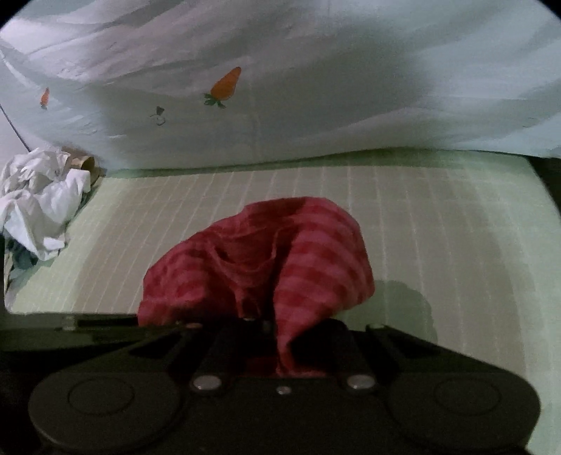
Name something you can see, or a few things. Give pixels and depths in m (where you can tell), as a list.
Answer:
- mat (438,227): 0.277 m
- cardboard tube (85,164): 0.542 m
- crumpled white garment (38,195)

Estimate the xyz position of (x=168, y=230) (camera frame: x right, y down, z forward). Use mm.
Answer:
(-176, 3, 387)

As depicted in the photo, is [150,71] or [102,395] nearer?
[102,395]

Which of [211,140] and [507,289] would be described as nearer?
[507,289]

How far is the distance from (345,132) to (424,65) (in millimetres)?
151

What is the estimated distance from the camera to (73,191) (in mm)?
513

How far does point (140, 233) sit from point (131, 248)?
32mm

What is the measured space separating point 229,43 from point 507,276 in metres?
0.42

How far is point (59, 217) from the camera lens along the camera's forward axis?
47.8cm

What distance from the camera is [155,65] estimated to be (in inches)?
11.13

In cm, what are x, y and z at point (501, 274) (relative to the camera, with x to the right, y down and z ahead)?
(24.9, 4.8, 21.4)

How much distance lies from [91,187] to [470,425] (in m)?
0.86

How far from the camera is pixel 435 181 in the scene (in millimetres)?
328

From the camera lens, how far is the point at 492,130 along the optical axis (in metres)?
0.28

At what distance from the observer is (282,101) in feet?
1.04

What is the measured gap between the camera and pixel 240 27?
9.52 inches

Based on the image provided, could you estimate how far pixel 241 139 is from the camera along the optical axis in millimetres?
380

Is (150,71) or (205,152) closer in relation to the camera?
(150,71)
